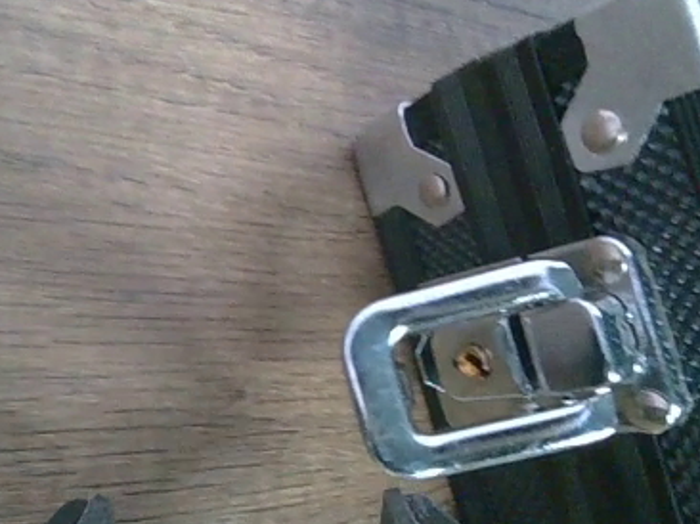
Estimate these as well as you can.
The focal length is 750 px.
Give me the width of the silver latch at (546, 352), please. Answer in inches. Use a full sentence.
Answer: To fit around the silver latch at (546, 352), the fingers should spread 1.0 in.
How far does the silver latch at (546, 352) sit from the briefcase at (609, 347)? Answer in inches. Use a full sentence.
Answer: Taking depth into account, the briefcase at (609, 347) and the silver latch at (546, 352) are 0.4 in apart.
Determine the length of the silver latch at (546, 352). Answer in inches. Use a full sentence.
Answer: The longest side of the silver latch at (546, 352) is approximately 1.6 in.
